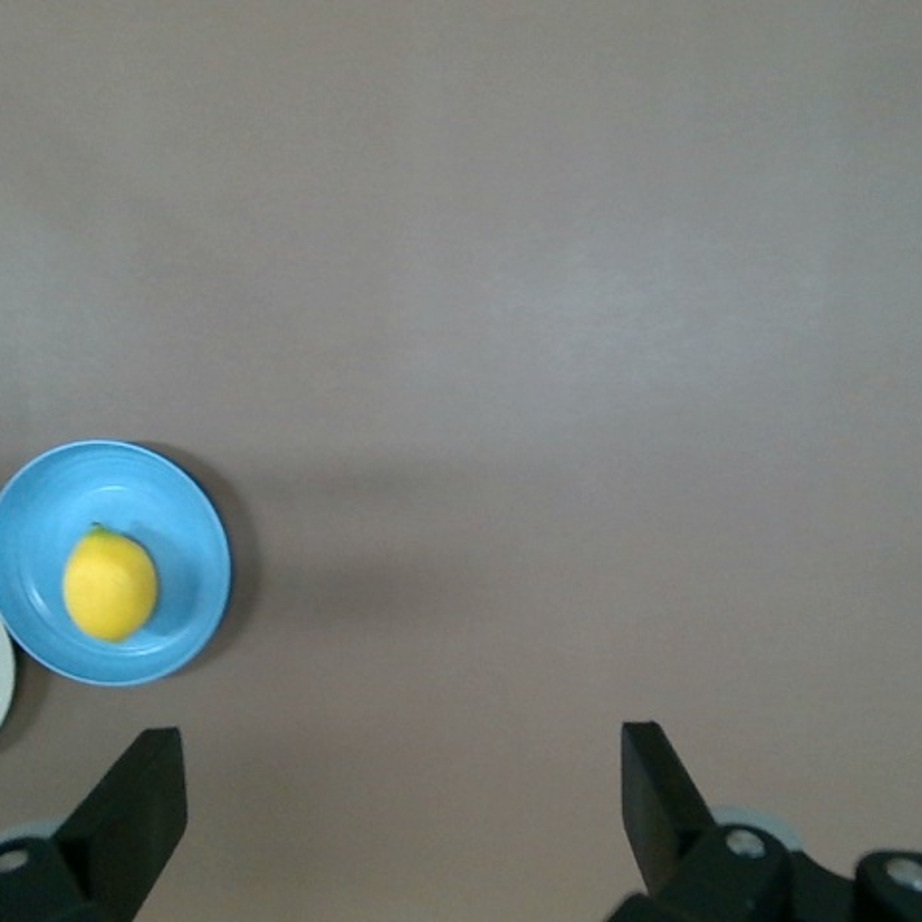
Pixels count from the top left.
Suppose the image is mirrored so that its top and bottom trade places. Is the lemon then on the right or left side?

left

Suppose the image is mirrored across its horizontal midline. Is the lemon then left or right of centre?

left

